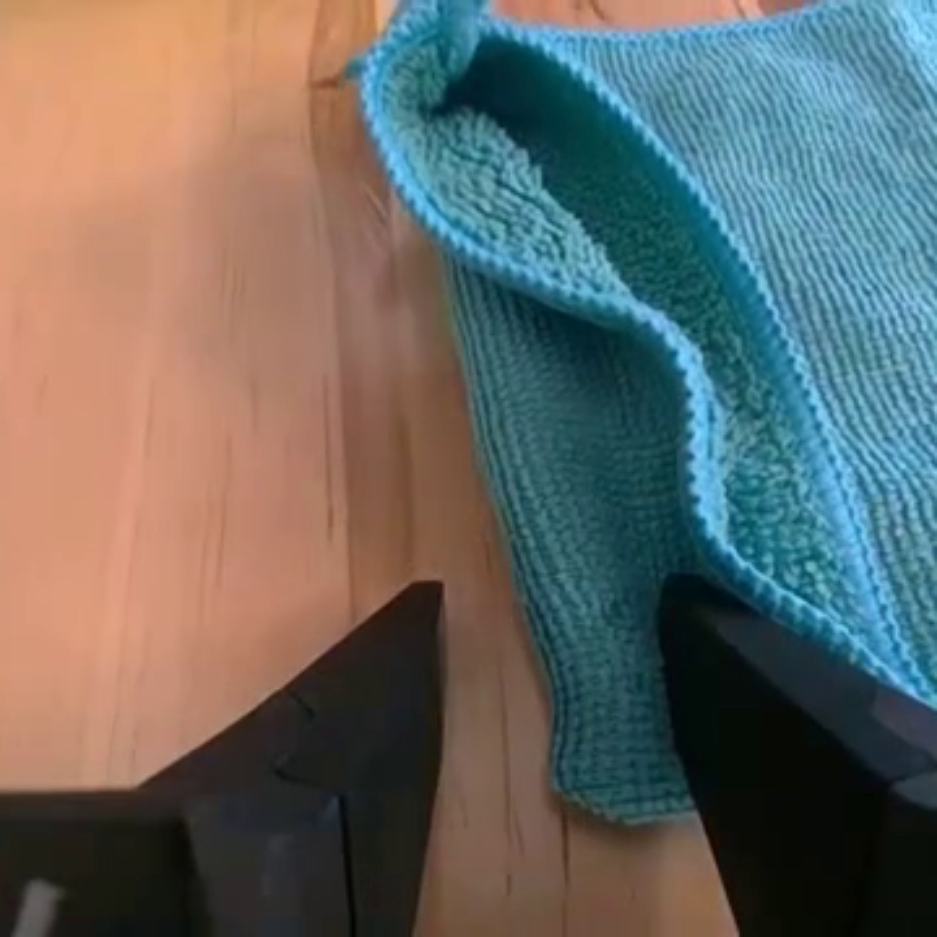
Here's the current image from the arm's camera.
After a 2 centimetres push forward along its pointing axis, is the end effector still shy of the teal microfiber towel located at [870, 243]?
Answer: Yes.
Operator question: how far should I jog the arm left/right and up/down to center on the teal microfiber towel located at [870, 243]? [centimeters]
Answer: Right by 5.4 centimetres; up by 4.2 centimetres.
